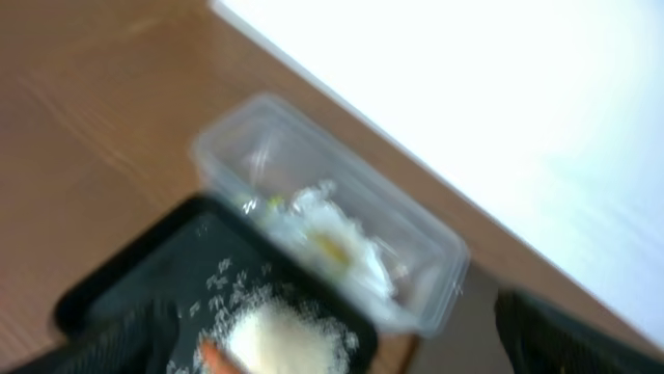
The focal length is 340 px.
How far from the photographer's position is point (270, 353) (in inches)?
14.10

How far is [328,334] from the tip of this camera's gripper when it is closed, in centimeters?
32.5

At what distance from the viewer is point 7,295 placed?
313mm

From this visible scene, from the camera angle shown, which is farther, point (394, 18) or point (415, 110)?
point (415, 110)

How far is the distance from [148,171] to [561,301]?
64.7cm

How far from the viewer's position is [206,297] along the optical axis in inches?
14.48

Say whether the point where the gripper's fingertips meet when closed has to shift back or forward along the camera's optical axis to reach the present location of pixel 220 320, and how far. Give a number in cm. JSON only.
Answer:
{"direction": "forward", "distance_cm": 26.5}

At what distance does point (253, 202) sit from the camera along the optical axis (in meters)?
0.364

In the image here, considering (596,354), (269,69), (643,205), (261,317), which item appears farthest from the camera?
(269,69)

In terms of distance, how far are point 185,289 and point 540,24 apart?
514mm

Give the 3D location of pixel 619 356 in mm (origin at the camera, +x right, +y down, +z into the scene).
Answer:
(51, 30, 60)

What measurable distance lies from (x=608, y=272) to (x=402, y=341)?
0.383 metres

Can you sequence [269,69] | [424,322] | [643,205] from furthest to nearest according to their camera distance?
[269,69] > [643,205] > [424,322]

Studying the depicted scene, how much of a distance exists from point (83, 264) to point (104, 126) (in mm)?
187

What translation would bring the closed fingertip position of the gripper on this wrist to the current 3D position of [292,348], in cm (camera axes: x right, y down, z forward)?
(-4.6, 14.3, 27.4)

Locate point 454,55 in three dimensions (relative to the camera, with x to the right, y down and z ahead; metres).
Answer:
(0.169, -0.186, 0.473)

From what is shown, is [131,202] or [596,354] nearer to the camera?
[596,354]

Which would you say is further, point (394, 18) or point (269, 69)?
point (269, 69)

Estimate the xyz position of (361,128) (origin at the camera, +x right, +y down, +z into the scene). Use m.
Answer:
(0.048, -0.106, 0.601)

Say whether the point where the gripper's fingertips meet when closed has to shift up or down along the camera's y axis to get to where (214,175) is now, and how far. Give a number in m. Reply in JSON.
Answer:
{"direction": "up", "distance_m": 0.048}

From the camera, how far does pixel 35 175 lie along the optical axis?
376 millimetres

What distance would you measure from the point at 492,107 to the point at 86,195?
0.539 m

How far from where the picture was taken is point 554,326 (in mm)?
71

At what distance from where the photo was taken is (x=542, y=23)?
0.400 meters

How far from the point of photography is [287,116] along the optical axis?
17.23 inches

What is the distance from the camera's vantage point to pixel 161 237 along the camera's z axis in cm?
37.5

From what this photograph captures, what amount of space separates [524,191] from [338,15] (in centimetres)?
40.7
